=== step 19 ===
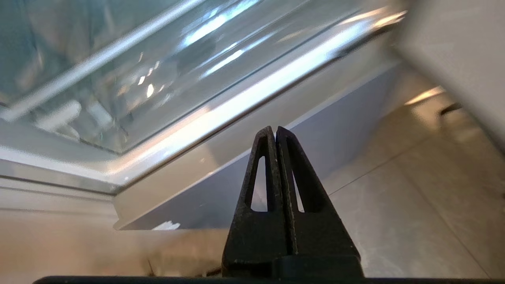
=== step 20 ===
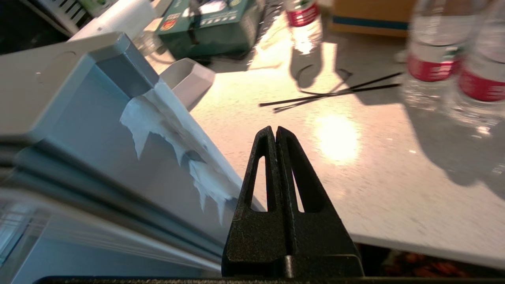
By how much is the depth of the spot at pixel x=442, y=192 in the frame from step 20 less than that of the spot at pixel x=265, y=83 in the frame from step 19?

109 mm

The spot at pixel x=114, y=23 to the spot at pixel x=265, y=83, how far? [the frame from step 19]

237 mm

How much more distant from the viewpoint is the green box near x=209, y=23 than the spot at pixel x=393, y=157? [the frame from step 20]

198 mm

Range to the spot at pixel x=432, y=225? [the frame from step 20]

308 mm

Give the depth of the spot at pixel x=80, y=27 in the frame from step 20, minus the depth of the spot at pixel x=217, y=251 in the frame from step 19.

-339 mm

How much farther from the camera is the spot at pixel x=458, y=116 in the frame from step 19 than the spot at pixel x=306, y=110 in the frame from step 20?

557 mm

